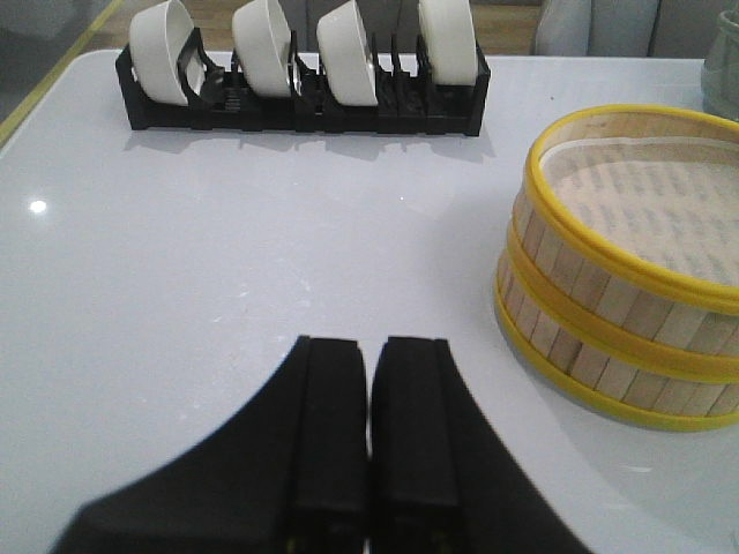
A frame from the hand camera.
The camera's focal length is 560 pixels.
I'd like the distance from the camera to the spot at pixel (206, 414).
383 mm
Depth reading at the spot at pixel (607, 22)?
979 mm
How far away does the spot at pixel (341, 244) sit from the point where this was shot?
521 mm
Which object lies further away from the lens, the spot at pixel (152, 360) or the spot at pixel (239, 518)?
the spot at pixel (152, 360)
